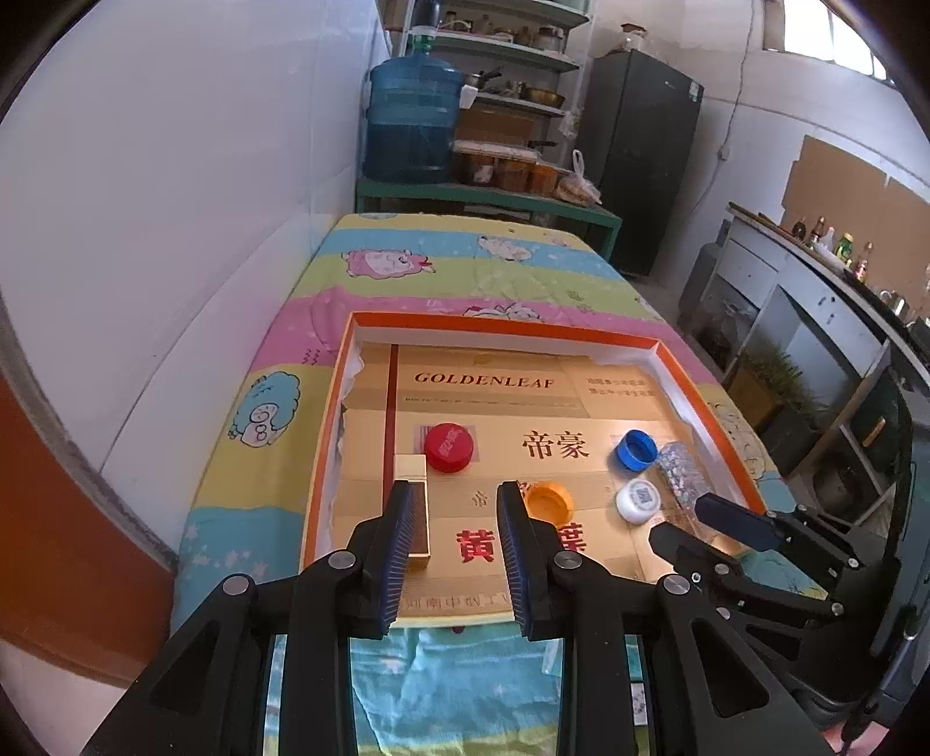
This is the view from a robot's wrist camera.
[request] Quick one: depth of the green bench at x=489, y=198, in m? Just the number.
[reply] 0.900
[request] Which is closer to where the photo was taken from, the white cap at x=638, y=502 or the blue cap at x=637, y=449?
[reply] white cap
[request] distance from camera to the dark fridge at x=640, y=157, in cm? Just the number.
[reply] 151.2
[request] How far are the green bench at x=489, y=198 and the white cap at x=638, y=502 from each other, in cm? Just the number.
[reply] 94.2
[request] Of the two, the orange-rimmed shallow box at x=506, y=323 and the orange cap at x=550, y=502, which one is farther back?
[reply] orange-rimmed shallow box
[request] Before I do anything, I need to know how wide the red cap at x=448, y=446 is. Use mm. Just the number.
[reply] 32
